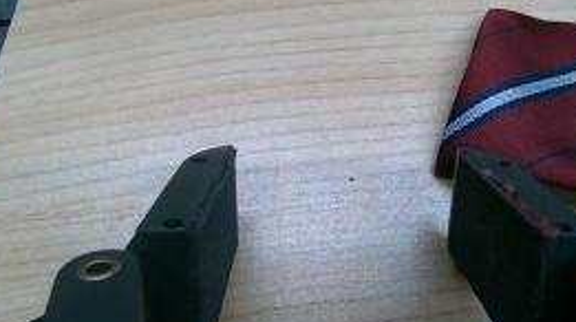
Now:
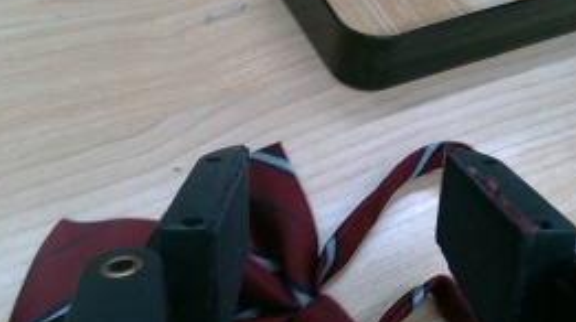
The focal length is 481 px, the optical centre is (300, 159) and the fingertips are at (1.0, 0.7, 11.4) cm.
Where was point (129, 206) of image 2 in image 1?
[557, 16]
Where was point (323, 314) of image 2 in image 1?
out of view
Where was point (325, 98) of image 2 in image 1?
out of view
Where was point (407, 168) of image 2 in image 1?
out of view
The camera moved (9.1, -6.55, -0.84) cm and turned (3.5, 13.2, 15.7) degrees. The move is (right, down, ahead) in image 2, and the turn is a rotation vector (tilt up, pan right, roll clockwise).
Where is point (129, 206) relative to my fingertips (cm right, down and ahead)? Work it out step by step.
Same point in image 1: (557, 16)
Lens distortion: small
With the camera's turn undone = (557, 16) rotated by (-3.5, -13.2, -15.7) degrees = (388, 14)
Shift in x = 388 − 129 = 259 px
Pixels from centre = 388 − 300 = 88 px
Depth = (focal length × move right − pixels from centre × move ahead) / shift = (481 × 9.1 − 88 × (-0.84)) / 259 = (4377.1 − (-73.92)) / 259 = 4451.02 / 259 = 17.2 cm
Right of the camera = (x − centre x) × depth / focal length = (129 − 300) × 17.2 / 481 = -6.1 cm
Down from the camera = (y − centre y) × depth / focal length = (206 − 159) × 17.2 / 481 = 1.7 cm
From the fingertips = (right, down, depth) − fingertips = (-6.1, 1.7, 17.2) − (1.0, 0.7, 11.4) = (-7.1, 1.0, 5.8) cm
Is that point where the fingertips would close? no
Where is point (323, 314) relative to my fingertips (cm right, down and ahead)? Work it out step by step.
Same point in image 1: out of view, so can't triangulate
Estimated depth ≈ 13.7 cm
Right of the camera = (x − centre x) × depth / focal length = (323 − 300) × 13.7 / 481 = 0.7 cm
Down from the camera = (y − centre y) × depth / focal length = (314 − 159) × 13.7 / 481 = 4.4 cm
From the fingertips = (right, down, depth) − fingertips = (0.7, 4.4, 13.7) − (1.0, 0.7, 11.4) = (-0.3, 3.7, 2.3) cm
Is that point where the fingertips would close? no
